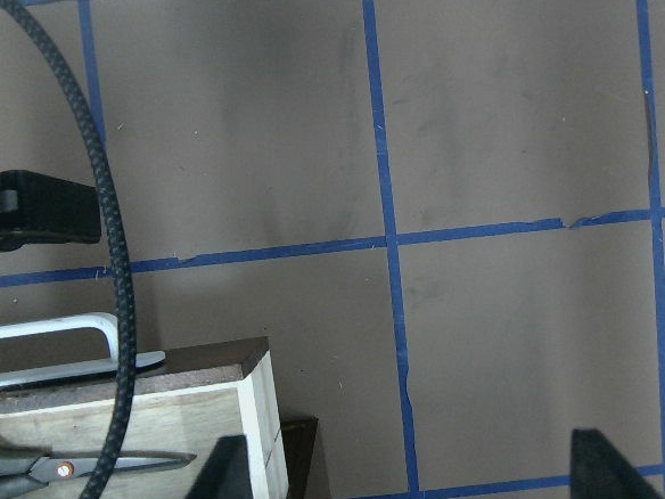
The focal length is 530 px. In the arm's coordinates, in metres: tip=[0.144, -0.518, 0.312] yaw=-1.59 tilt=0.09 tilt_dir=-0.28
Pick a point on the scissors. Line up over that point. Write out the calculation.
Scissors: pixel (57, 469)
Going straight down, the gripper lands at: (375, 309)
Error right in the image ≈ -0.220 m
Error up in the image ≈ -0.087 m
Image right, in the arm's axes = (cos(yaw), sin(yaw)) = (cos(-1.59), sin(-1.59)) = (-0.019, -1.000)
Image up, in the arm's axes = (-sin(yaw), cos(yaw)) = (1.000, -0.019)
Move = error right × image right + error up × image up = -0.220 × (-0.019, -1.000) + (-0.087) × (1.000, -0.019) = (-0.083, 0.222) m
Target = tip + move = (0.144, -0.518) + (-0.083, 0.222) = (0.061, -0.296) m
Distance to move = √((-0.083)² + 0.222²) = 0.237 m
Lined up before the move (within 0.02 m)? 0.237 ≥ 0.02, so no
